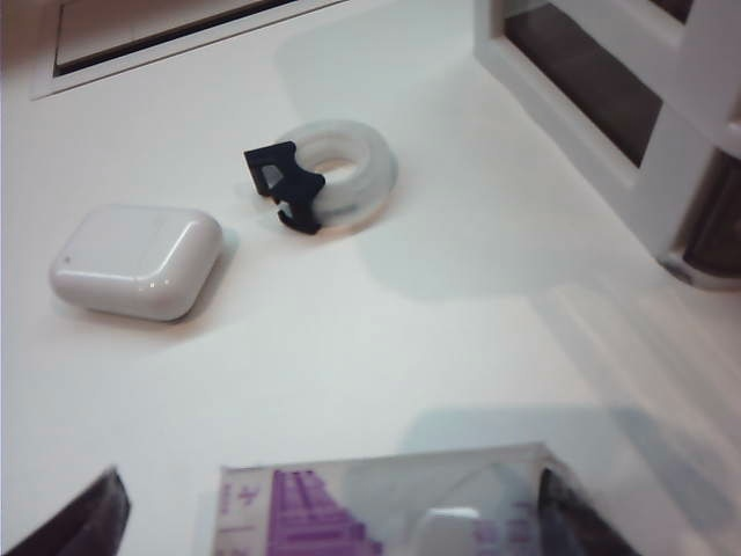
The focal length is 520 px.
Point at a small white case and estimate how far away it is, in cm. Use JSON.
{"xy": [134, 261], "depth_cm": 17.8}
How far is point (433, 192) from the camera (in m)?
0.207
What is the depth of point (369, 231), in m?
0.200
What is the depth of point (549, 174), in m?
0.204
